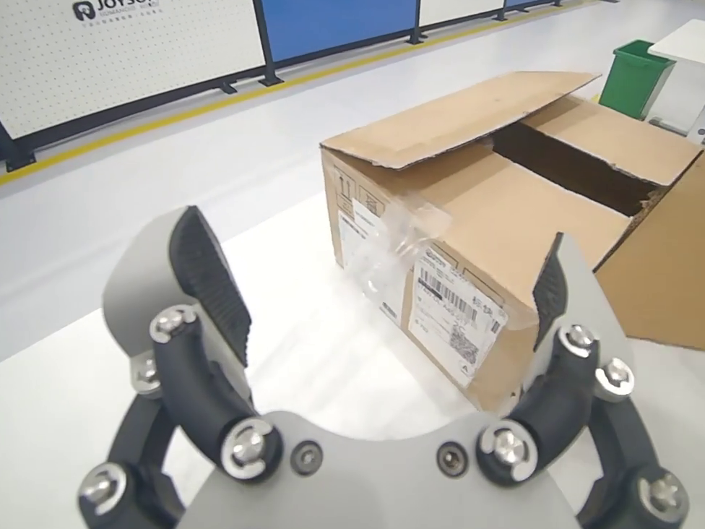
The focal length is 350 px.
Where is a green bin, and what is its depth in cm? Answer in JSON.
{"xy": [636, 79], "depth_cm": 164.1}
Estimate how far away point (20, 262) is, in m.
1.221
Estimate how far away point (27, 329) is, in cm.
101.5
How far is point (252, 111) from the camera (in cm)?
212.8
